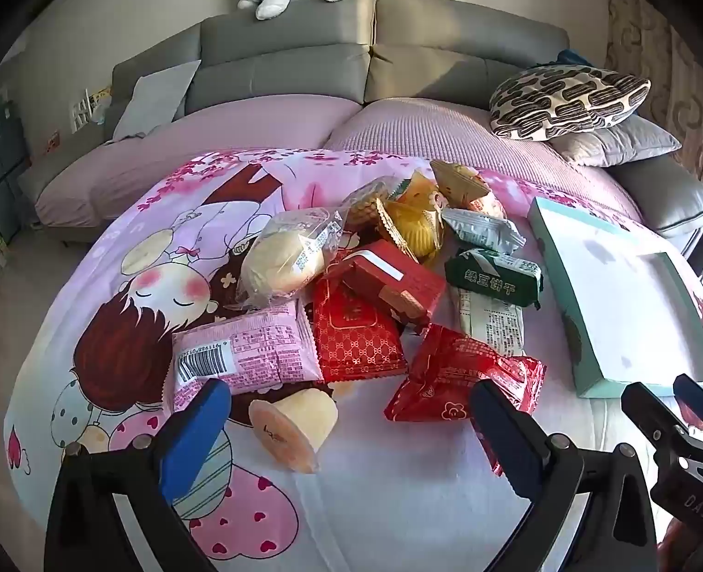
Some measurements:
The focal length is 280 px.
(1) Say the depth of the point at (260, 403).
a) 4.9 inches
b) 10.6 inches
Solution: a
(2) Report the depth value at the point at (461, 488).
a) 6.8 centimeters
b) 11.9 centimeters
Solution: b
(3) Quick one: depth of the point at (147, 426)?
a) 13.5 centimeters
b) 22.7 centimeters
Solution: a
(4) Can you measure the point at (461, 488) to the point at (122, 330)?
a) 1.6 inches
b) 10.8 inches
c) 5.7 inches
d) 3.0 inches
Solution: b
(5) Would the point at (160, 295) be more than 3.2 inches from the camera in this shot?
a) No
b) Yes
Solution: b
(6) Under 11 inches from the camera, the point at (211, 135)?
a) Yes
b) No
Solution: b
